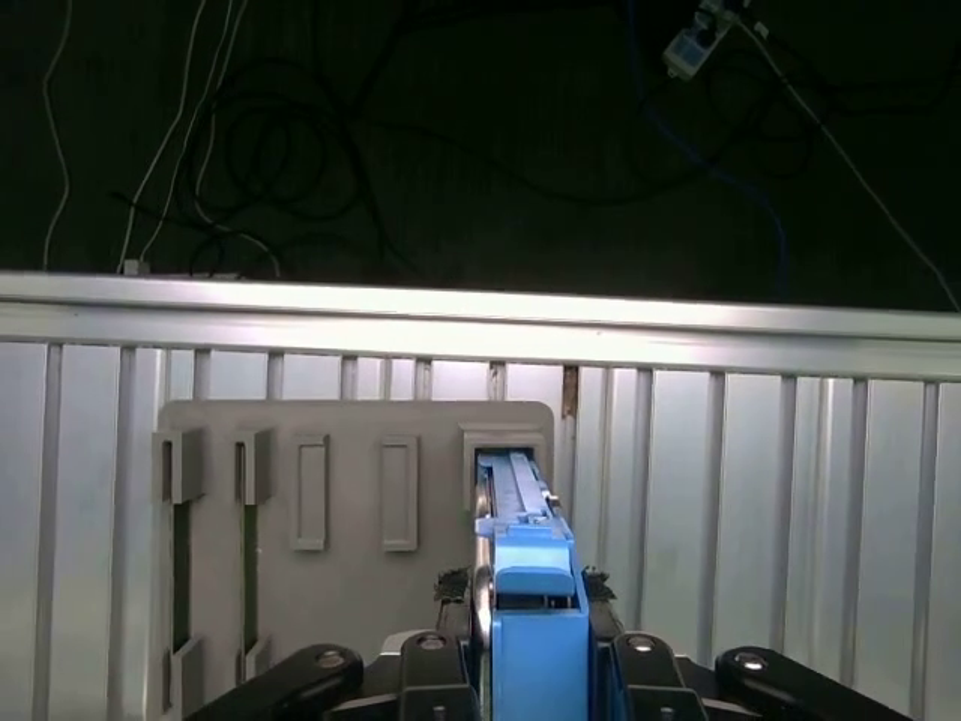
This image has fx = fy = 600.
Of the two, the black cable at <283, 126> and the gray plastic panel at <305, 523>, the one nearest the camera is the gray plastic panel.
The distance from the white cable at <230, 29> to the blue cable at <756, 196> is 1091mm.
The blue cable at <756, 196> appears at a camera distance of 1172mm.
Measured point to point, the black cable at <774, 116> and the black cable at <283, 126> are 971mm apart.
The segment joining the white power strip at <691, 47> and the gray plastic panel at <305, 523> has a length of 1202mm.
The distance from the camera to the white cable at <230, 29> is 1159mm.
